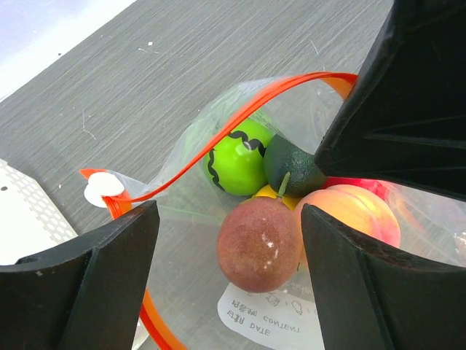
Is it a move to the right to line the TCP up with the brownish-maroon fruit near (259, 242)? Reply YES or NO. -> YES
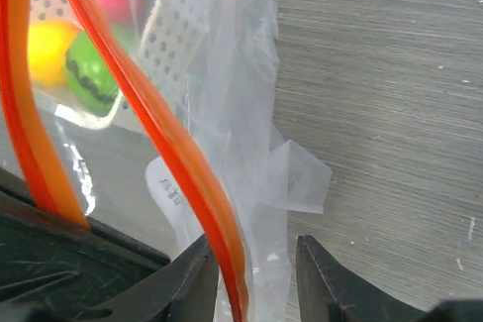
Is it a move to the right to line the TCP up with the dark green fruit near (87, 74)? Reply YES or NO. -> NO
